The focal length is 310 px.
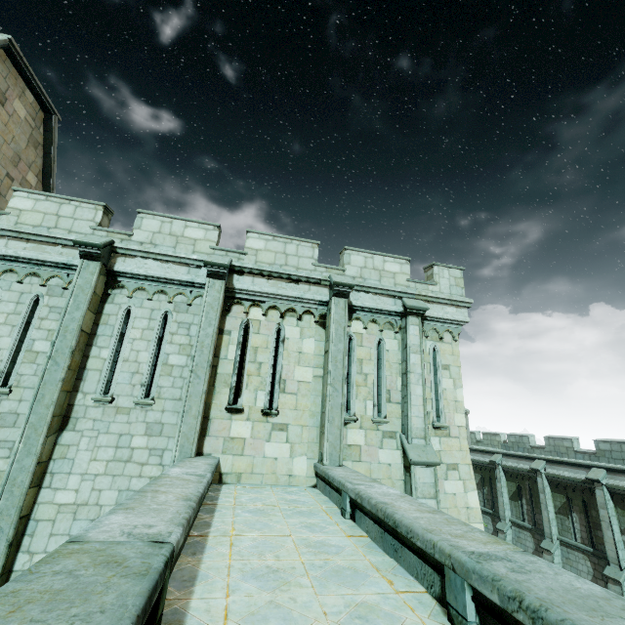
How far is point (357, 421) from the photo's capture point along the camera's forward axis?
9008 mm

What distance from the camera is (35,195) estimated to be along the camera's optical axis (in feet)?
28.9

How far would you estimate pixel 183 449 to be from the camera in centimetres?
736

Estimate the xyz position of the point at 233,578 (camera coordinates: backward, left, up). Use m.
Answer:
(-3.27, 0.82, -2.78)

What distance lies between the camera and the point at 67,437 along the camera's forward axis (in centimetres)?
738

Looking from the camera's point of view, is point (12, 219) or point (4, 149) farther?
point (4, 149)

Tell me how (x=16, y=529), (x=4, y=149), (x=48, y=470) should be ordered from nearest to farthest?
(x=16, y=529)
(x=48, y=470)
(x=4, y=149)

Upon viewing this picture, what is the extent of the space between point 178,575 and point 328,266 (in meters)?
8.24

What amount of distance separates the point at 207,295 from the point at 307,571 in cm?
675

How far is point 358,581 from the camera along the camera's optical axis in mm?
3400

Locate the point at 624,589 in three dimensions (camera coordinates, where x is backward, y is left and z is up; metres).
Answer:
(-15.45, -15.43, -13.69)

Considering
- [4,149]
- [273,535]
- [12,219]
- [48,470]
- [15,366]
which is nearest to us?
[273,535]

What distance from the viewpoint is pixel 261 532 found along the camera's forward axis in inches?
181

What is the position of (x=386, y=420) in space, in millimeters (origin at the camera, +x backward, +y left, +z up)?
(-9039, -2133, -3121)

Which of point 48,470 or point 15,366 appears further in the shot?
point 15,366

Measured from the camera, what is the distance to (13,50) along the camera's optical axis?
11.3 m

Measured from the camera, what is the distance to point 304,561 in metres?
3.80

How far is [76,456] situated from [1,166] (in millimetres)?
11906

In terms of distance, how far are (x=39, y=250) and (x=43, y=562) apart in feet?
29.6

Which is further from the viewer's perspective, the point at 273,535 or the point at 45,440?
the point at 45,440

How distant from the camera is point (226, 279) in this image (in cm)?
888

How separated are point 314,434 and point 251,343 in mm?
3106

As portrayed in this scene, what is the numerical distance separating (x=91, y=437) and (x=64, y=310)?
318 centimetres
